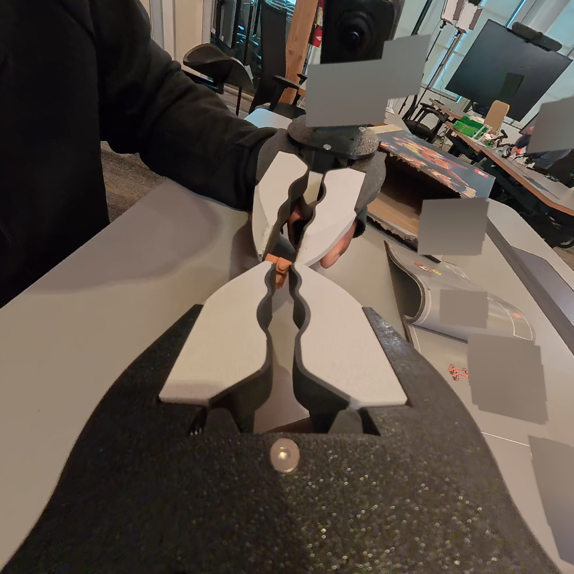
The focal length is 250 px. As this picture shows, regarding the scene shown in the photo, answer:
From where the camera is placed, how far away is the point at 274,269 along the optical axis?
0.120 m

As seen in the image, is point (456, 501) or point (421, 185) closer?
point (456, 501)

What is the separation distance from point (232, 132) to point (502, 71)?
591.9cm

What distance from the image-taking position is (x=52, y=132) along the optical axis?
0.637 feet

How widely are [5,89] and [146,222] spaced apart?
0.121m

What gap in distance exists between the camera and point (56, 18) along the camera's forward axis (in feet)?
0.596

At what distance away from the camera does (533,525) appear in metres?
0.174

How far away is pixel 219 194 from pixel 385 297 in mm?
238

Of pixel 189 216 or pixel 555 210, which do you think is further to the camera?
pixel 555 210

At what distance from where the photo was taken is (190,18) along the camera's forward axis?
2762 mm

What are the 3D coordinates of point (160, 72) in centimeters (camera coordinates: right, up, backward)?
(-14.3, 24.3, -27.6)

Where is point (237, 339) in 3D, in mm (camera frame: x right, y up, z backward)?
(-16, -17, -81)

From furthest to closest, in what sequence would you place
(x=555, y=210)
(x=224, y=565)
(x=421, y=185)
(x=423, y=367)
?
(x=555, y=210) > (x=421, y=185) > (x=423, y=367) > (x=224, y=565)

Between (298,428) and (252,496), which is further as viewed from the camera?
(298,428)

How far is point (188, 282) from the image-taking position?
22.3cm

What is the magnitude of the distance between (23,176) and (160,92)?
0.183m

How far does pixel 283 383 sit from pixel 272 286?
97 millimetres

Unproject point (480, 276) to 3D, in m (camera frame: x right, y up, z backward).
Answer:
(0.299, 0.016, -0.389)

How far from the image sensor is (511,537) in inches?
1.75

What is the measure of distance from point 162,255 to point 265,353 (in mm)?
198

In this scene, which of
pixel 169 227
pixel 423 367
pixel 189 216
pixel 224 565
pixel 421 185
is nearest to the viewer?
pixel 224 565

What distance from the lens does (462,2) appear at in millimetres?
3120

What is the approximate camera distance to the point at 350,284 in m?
0.287
